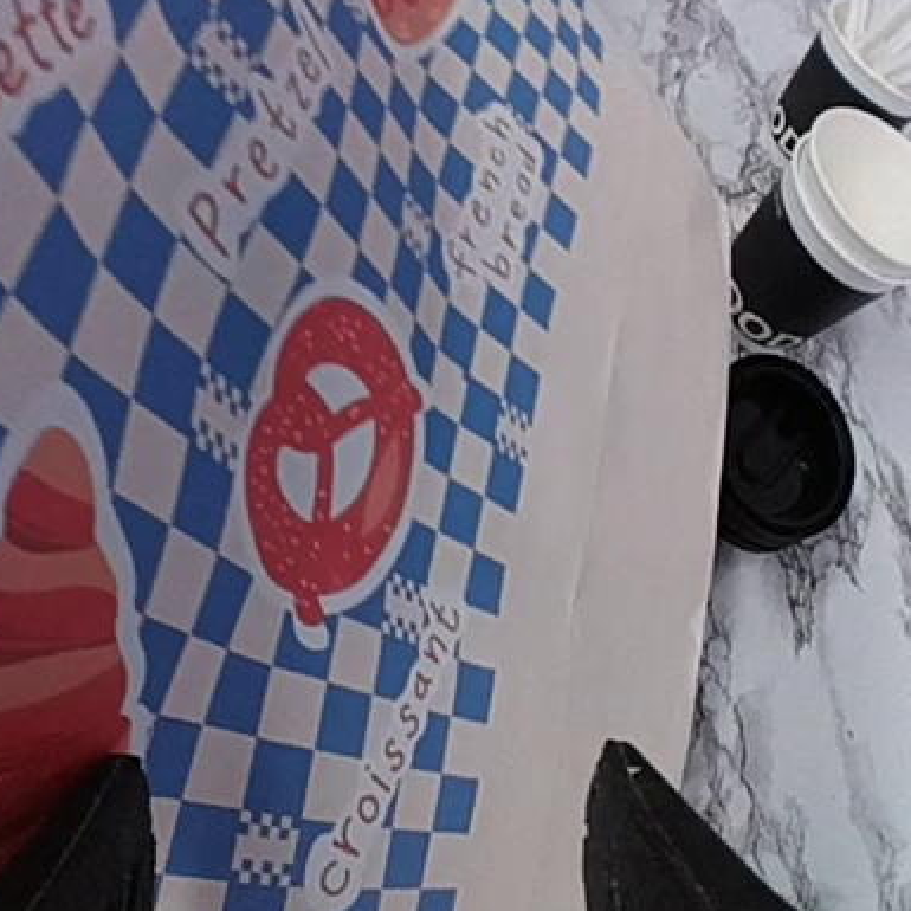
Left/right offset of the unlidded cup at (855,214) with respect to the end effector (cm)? About 21.9 centimeters to the right.
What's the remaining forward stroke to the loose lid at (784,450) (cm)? 24.9 centimeters in the pointing direction.
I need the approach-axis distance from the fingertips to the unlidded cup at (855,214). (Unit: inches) Estimated 9.9 inches.
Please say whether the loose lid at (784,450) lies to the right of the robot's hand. Yes
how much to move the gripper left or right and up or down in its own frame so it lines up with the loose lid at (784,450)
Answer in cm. It's 20.7 centimeters to the right and 10.0 centimeters down in the gripper's frame.
